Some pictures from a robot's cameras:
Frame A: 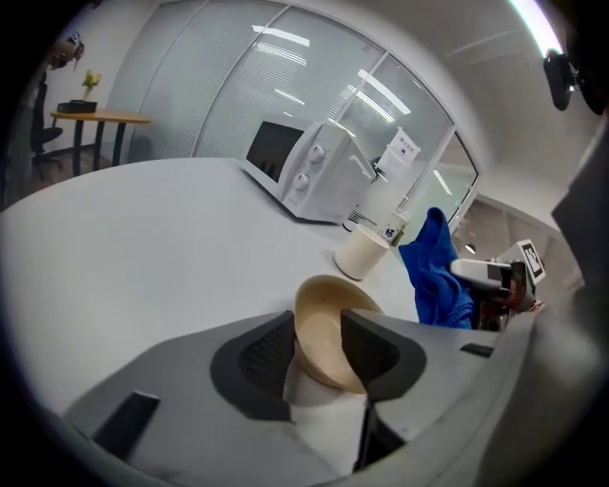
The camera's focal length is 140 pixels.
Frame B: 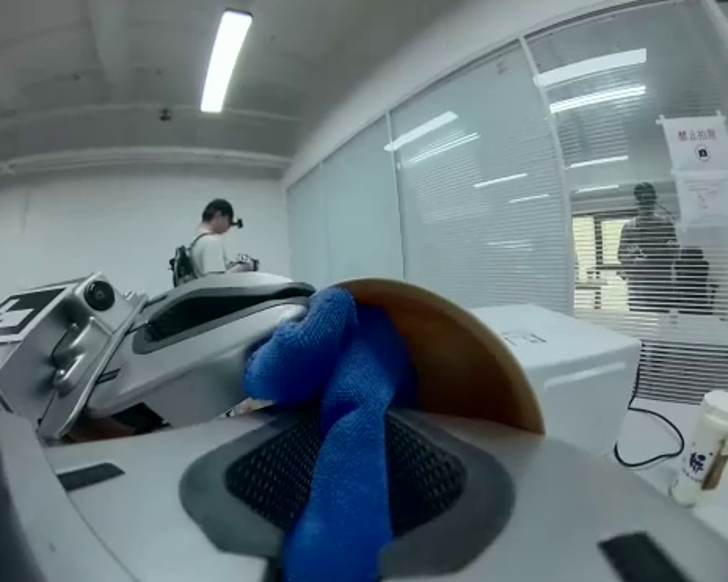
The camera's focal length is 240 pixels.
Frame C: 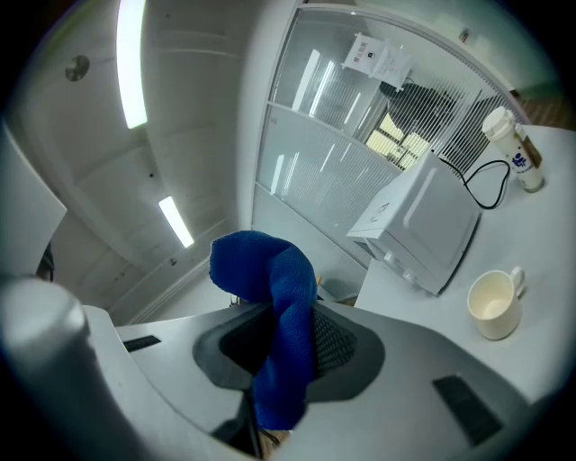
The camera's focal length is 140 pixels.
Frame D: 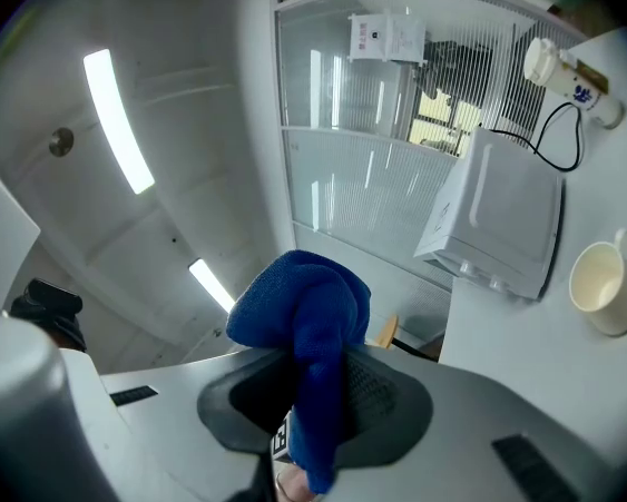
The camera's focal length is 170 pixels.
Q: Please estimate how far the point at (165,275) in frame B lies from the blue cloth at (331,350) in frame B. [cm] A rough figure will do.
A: 318
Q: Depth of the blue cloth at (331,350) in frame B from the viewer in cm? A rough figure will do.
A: 9
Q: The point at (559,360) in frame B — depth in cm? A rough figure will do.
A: 30
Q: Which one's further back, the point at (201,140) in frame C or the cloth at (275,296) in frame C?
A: point at (201,140) in frame C
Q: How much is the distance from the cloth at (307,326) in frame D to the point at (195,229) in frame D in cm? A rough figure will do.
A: 253
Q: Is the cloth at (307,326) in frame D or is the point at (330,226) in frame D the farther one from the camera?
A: point at (330,226) in frame D
